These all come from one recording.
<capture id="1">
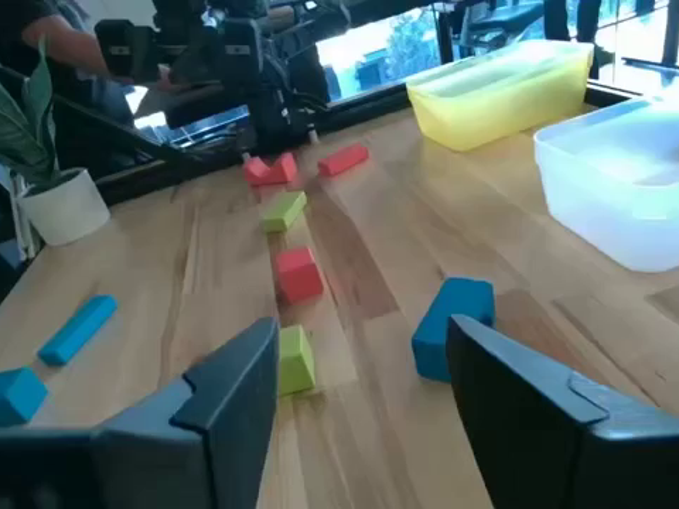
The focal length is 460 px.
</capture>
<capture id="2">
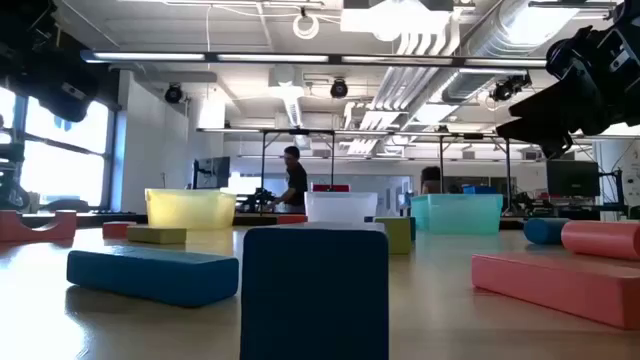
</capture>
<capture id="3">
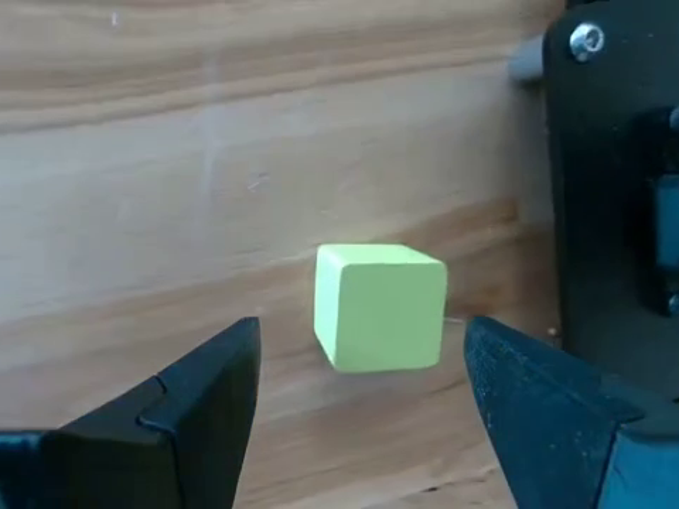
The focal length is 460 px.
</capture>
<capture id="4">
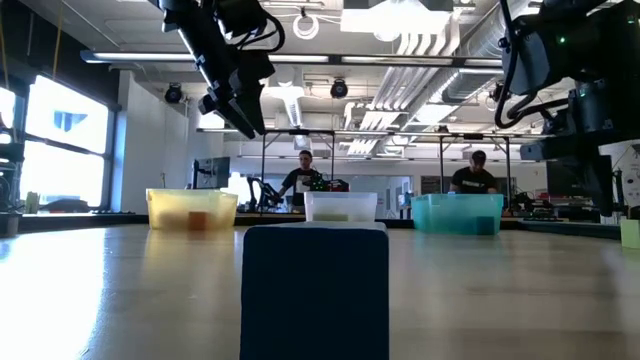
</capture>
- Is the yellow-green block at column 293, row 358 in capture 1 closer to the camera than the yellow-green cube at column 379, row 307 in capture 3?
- No
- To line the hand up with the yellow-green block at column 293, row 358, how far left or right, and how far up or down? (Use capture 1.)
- Left by 29 mm; down by 100 mm
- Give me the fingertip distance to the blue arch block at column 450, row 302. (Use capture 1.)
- 184 mm
